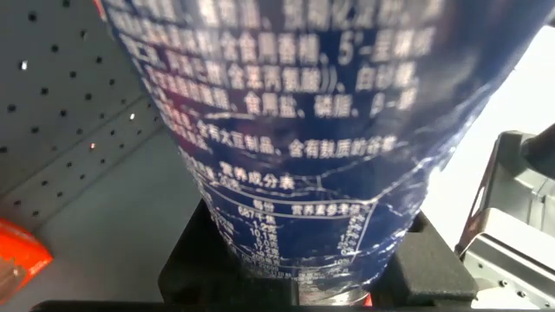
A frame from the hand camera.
What's the camera depth reading for the spot at column 336, row 144? Report lengths in centimeters. 4 centimetres
In this picture, how far from the camera is the spot at column 51, row 39? Report lengths in centimeters. 21 centimetres
Which is the closer of the two, the spot at column 521, row 276 or the spot at column 50, row 120? The spot at column 50, row 120
Of the spot at column 522, row 275 and the spot at column 183, row 48, which one is farther from the camera? The spot at column 522, row 275
